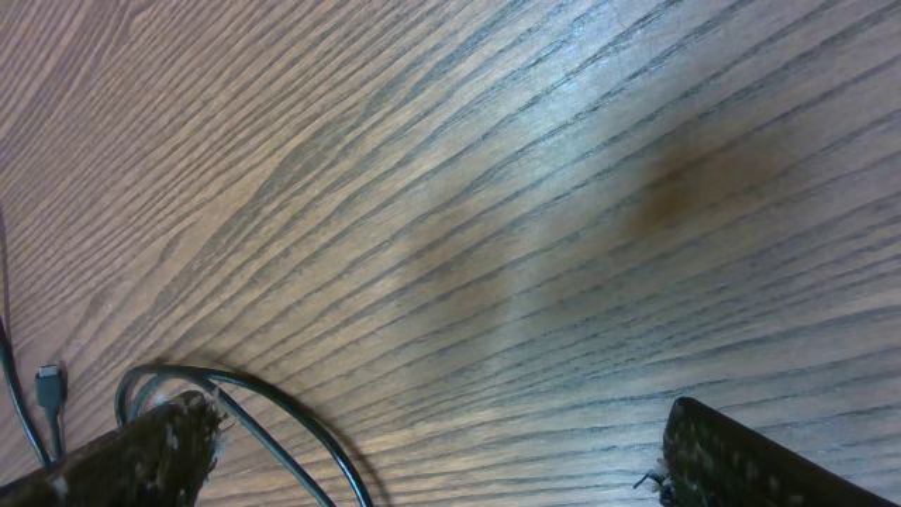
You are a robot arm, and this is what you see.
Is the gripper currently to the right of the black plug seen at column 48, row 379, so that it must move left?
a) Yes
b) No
a) Yes
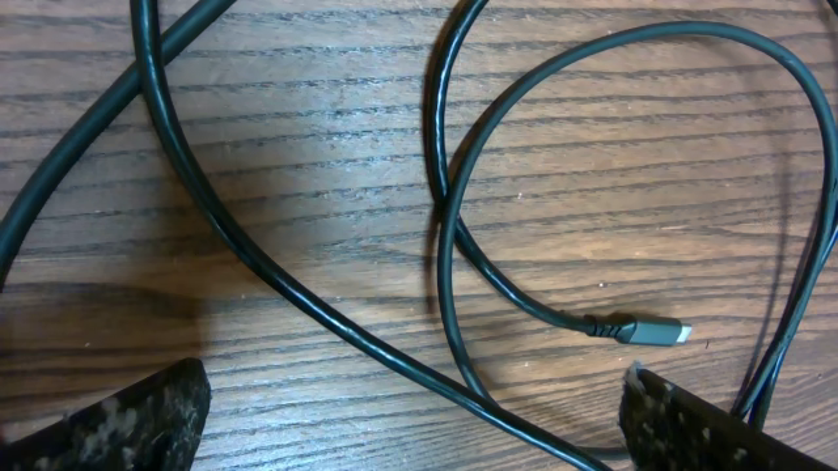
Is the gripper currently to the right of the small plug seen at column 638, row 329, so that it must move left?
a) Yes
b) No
b) No
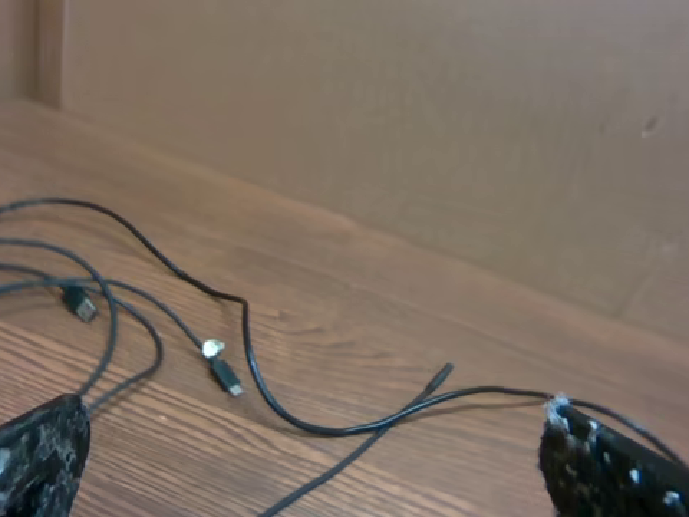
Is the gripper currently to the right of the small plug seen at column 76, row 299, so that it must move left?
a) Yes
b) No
a) Yes
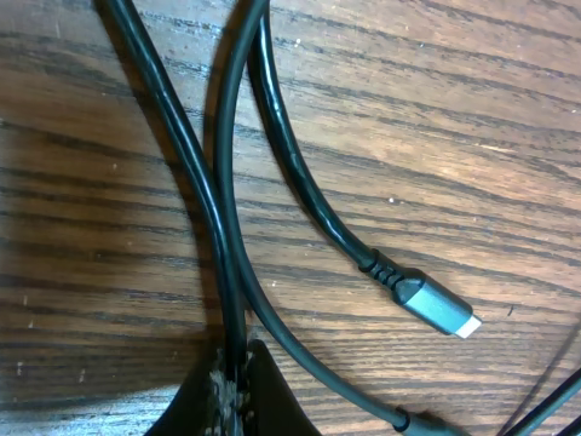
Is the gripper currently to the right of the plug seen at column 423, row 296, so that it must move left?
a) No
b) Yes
a) No
